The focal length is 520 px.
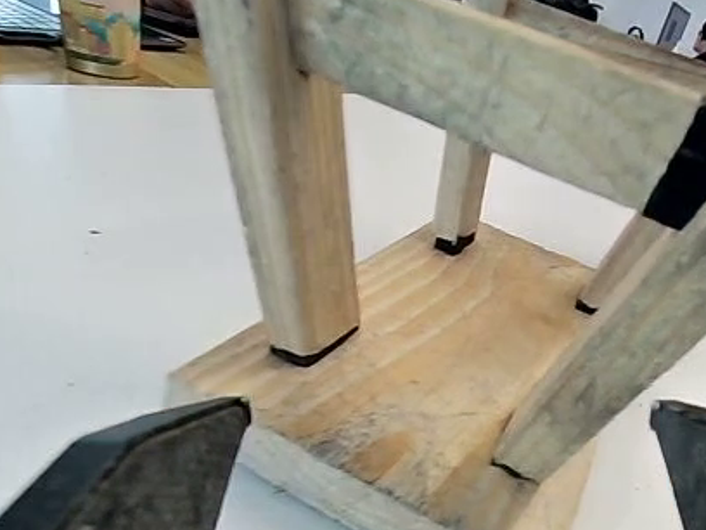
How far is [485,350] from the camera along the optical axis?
0.691 feet

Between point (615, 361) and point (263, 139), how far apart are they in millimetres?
92

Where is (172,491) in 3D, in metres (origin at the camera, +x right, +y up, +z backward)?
(-0.025, -0.031, -0.072)

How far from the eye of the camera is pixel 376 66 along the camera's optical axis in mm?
114

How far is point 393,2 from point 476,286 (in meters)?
0.167

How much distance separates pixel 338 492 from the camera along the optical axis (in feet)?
0.491

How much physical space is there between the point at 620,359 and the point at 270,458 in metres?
0.108

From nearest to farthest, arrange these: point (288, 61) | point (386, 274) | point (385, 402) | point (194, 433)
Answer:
point (194, 433)
point (288, 61)
point (385, 402)
point (386, 274)

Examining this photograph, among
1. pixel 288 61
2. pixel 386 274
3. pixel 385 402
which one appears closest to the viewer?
pixel 288 61

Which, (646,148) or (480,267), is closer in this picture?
(646,148)

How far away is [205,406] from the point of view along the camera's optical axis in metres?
0.090

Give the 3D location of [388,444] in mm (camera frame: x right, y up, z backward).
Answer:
(10, -55, -156)

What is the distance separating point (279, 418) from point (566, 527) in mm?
93

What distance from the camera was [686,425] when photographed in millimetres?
75

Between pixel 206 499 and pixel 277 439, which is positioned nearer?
pixel 206 499

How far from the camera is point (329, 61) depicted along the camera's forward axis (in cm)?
12.0

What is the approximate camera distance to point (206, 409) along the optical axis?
86 mm

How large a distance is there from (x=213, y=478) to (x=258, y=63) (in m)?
0.084

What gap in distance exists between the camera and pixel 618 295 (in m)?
0.097

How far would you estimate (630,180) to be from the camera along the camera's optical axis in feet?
0.306

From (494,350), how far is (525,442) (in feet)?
0.259

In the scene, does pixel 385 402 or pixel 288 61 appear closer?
pixel 288 61

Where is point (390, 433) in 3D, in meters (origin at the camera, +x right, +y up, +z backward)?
(0.011, -0.053, -0.160)
